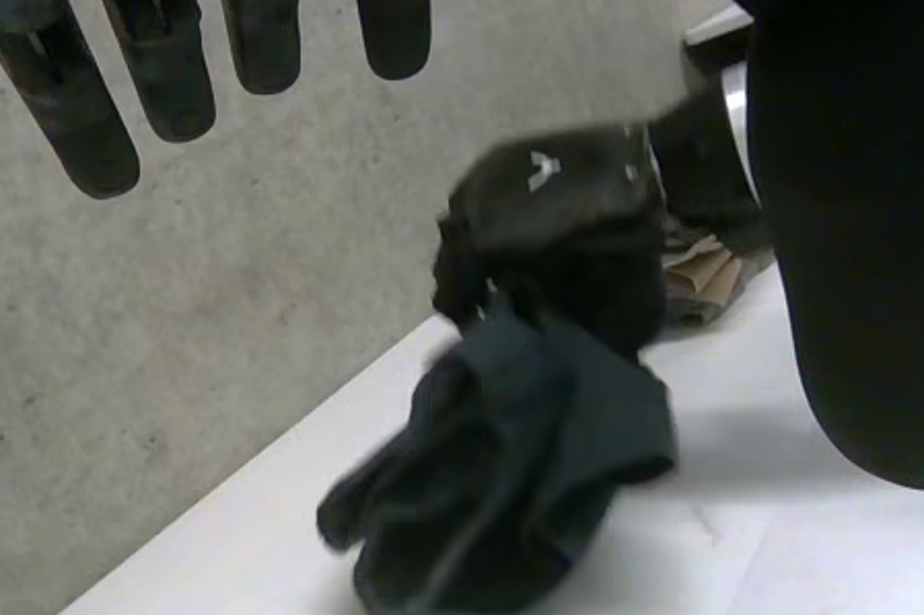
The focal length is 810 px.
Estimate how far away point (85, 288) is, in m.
0.724
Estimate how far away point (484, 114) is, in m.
1.172
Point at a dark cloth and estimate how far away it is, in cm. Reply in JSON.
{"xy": [482, 502], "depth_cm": 40.5}
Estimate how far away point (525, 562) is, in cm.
41.9
